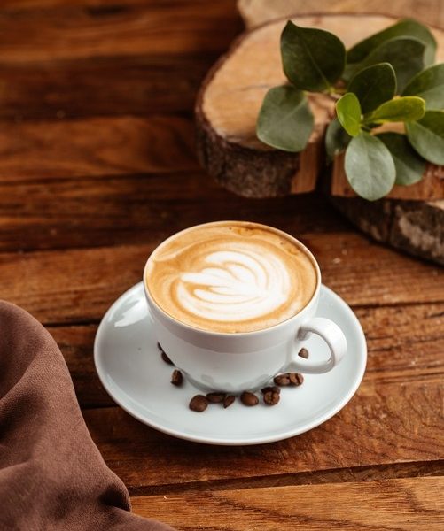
The white coffee cup near [248, 347] sits 67.0cm from the camera.
A gripper closing on the coffee cup near [237, 304] needs an opening of about 9.7cm.
Of the coffee cup near [237, 304] and the green leaf near [393, 33], the one nearer the lens is the coffee cup.
Looking through the camera, the white saucer near [216, 423] is about 68.5cm away.
